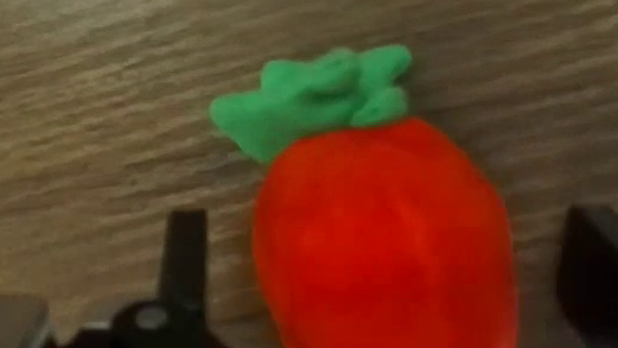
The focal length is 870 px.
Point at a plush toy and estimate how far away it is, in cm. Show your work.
Position in the image: (378, 239)
Endpoints: (258, 282), (506, 211)
Size in the image = √((506 - 258)² + (282 - 211)²) = 258 px
Physical size ≈ 4.7 cm
Depth = focal length · physical size / size in the image = 870 · 4.7 / 258 = 15.8 cm
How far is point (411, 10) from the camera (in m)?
0.18
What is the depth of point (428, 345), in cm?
14.9
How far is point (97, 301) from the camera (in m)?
0.20
